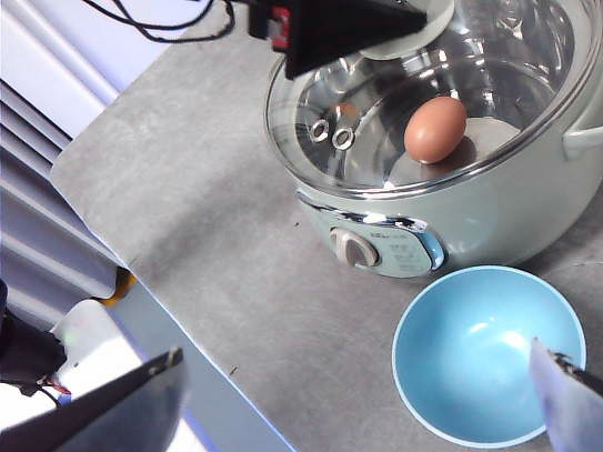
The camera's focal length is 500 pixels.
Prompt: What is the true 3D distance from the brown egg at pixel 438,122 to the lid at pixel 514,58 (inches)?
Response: It comes to 3.2 in.

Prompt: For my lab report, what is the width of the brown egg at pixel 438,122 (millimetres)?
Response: Best guess: 56 mm.

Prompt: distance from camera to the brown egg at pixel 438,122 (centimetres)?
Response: Around 38.7 cm.

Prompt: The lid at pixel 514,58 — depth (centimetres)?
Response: It's roughly 39.7 cm from the lens.

